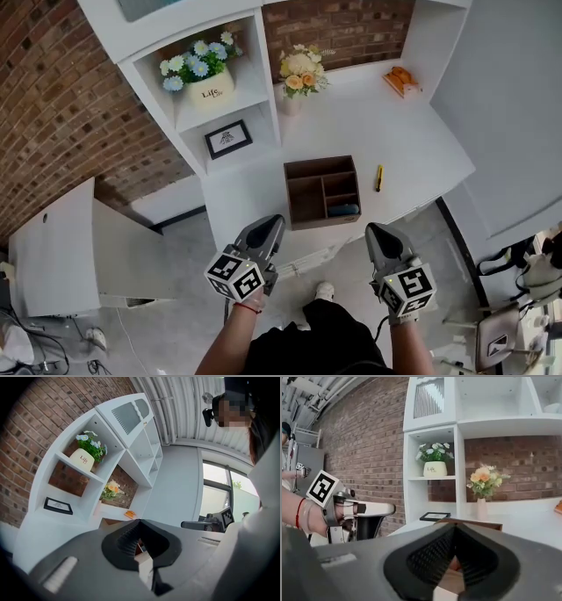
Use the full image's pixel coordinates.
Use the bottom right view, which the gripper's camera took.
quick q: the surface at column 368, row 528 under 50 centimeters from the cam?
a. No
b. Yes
b.
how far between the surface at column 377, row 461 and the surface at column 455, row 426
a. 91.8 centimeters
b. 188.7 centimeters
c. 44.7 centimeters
a.
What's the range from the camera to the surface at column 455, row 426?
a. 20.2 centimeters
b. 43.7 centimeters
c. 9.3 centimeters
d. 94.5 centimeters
b.
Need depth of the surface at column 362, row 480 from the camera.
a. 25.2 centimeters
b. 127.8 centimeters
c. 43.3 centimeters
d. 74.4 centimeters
b.
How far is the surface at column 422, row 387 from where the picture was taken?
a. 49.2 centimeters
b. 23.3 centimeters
a.
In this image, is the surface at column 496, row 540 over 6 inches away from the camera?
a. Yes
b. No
b.
